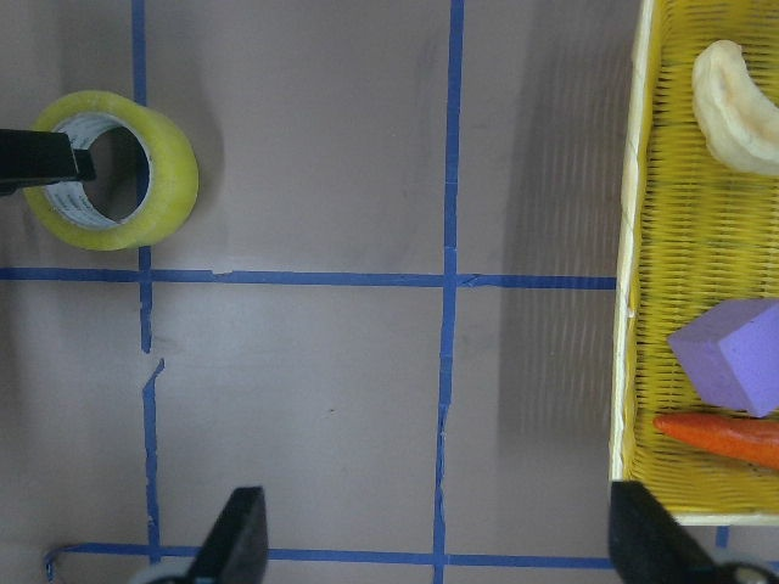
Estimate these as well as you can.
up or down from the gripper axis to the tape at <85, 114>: up
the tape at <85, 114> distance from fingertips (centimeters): 37.5
